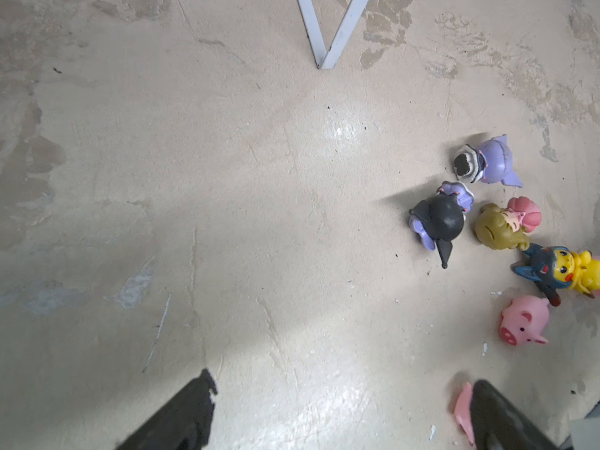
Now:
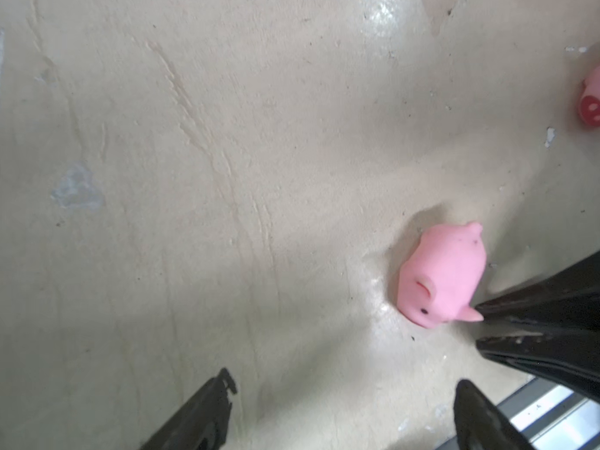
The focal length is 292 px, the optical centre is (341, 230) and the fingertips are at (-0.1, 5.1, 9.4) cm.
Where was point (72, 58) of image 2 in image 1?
[210, 310]
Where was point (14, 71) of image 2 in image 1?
[172, 320]
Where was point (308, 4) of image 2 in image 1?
[351, 271]
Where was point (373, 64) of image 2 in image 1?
[385, 306]
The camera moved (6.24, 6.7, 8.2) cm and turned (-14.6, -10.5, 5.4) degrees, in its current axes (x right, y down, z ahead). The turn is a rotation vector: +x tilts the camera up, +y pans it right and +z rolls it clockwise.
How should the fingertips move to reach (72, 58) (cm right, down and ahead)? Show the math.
In image 1: (210, 310)
Lens distortion: small
Without the rotation = (210, 310) rotated by (14.6, 10.5, -5.4) degrees = (278, 240)
Shift in x = 278 - 72 = 206 px
Pixels from centre = 278 - 341 = -63 px
Depth = (focal length * move right - pixels from centre * move ahead) / shift = (292 * 6.24 - (-63) * 8.2) / 206 = (1822.08 - (-516.6)) / 206 = 2338.68 / 206 = 11.4 cm
Right of the camera ≈ -10.5 cm
Down from the camera ≈ -6.3 cm
Offset = (right, down, depth) - fingertips = (-10.5, -6.3, 11.4) - (-0.1, 5.1, 9.4) = (-10.4, -11.4, 2.0) cm
Between the fingers? no
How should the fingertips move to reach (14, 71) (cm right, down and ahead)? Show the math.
In image 1: (172, 320)
Lens distortion: small
Without the rotation = (172, 320) rotated by (14.6, 10.5, -5.4) degrees = (248, 250)
Shift in x = 248 - 14 = 234 px
Pixels from centre = 248 - 341 = -93 px
Depth = (focal length * move right - pixels from centre * move ahead) / shift = (292 * 6.24 - (-93) * 8.2) / 234 = (1822.08 - (-762.6)) / 234 = 2584.68 / 234 = 11.0 cm
Right of the camera ≈ -12.4 cm
Down from the camera ≈ -5.7 cm
Offset = (right, down, depth) - fingertips = (-12.4, -5.7, 11.0) - (-0.1, 5.1, 9.4) = (-12.3, -10.8, 1.6) cm
Between the fingers? no
